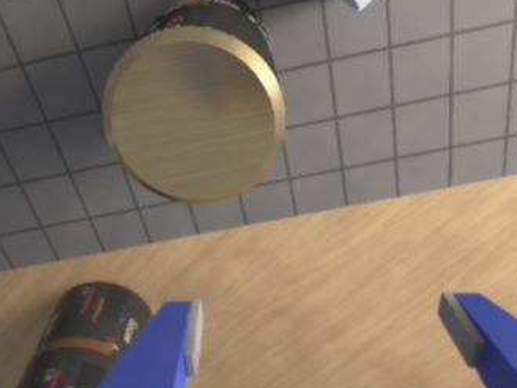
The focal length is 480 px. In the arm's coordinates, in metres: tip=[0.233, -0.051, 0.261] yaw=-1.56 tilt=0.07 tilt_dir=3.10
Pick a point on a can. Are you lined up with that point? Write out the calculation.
Can: pixel (197, 101)
Where the gripper would land: (272, 81)
Gap right in the image ≈ -0.033 m
Gap up in the image ≈ 0.025 m (as if seen from straight overhead; perspective puts the point's pixel below the landing spot)
Image right, in the arm's axes = (cos(yaw), sin(yaw)) = (cos(-1.56), sin(-1.56)) = (0.011, -1.000)
Image up, in the arm's axes = (-sin(yaw), cos(yaw)) = (1.000, 0.011)
Move = gap right · image right + gap up · image up = -0.033 · (0.011, -1.000) + 0.025 · (1.000, 0.011) = (0.025, 0.033) m
New position = tip + move = (0.233, -0.051) + (0.025, 0.033) = (0.258, -0.018) m
Distance to move = √(0.025² + 0.033²) = 0.041 m
Lined up (within 0.02 m)? 0.041 ≥ 0.02, so no
